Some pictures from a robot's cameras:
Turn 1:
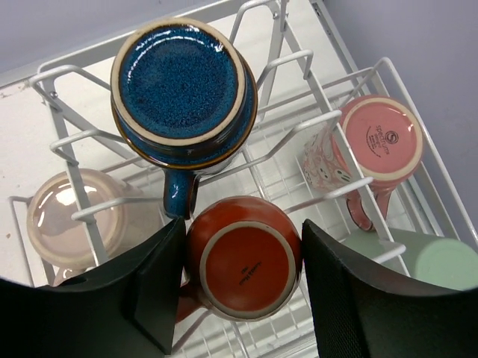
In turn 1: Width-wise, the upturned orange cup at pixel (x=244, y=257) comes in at 4.7cm.
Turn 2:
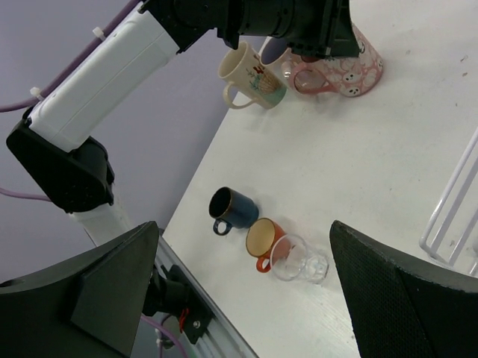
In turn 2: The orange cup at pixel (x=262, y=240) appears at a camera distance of 46.2cm.
